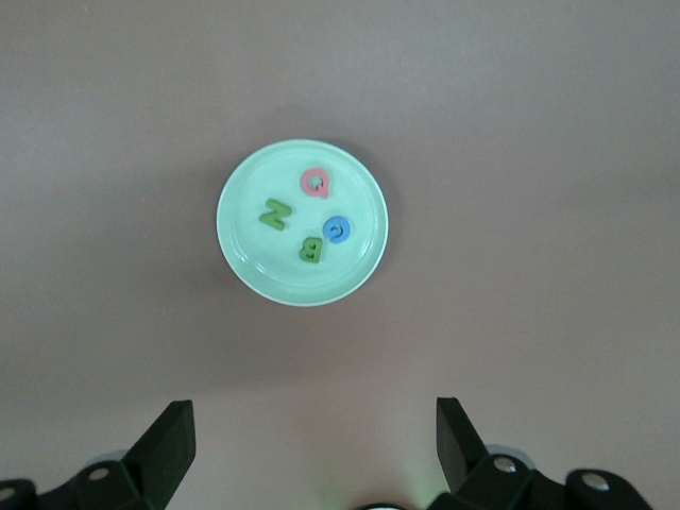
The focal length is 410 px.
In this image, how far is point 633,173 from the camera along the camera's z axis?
0.485 metres

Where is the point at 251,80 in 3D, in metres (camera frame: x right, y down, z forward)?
(-0.099, -0.192, 0.445)

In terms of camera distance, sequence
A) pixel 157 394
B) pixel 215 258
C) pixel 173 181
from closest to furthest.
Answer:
pixel 173 181 < pixel 215 258 < pixel 157 394

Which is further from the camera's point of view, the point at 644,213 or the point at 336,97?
the point at 644,213

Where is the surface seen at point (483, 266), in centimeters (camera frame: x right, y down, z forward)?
(18.0, 1.2, 52.1)

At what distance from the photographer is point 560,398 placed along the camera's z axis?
1.945 ft

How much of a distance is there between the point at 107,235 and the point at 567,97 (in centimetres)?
56.1

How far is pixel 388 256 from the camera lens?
51.5cm

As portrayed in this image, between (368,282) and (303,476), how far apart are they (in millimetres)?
339

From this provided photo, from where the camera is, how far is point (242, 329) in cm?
54.5

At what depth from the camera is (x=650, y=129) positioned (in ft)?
1.537

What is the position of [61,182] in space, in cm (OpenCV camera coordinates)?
(-32.9, -8.7, 47.7)

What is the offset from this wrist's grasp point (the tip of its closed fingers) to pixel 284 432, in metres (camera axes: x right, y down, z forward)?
(-0.075, 0.200, 0.440)

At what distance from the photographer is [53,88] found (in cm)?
44.3

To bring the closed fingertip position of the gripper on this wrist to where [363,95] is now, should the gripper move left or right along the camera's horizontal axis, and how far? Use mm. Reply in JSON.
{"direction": "right", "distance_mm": 34}

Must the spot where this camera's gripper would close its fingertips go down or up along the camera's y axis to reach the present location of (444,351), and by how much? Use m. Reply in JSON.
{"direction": "down", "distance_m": 0.070}

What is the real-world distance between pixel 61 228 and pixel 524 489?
56.2 cm

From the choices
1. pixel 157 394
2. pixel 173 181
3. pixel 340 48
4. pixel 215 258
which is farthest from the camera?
pixel 157 394

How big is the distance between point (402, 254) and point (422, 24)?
0.256 meters

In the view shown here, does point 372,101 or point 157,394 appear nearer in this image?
point 372,101

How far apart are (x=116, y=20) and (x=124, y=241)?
0.242 meters

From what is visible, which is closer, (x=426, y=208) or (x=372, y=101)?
(x=372, y=101)

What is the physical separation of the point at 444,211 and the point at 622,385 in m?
0.379

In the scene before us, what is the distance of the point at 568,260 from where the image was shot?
521 millimetres

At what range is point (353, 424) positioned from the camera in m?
0.601

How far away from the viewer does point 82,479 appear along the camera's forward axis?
0.101m

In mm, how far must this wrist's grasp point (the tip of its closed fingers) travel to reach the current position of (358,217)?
348
